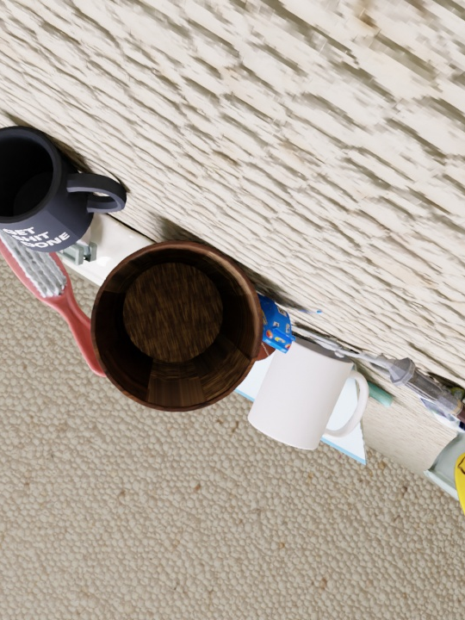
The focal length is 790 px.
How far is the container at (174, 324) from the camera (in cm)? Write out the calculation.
Opposite edges: (90, 324), (264, 324)
Real size ≈ 15.1 cm
Size in pixels = 264 - 90 = 174 px
Depth = focal length · real size / size in pixels = 790 · 15.1 / 174 = 68.6 cm
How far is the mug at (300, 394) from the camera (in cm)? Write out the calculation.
Opposite edges: (263, 378), (361, 418)
Real size ≈ 10.4 cm
Size in pixels = √((361 - 263)² + (418 - 378)²) = 106 px
Depth = focal length · real size / size in pixels = 790 · 10.4 / 106 = 77.5 cm
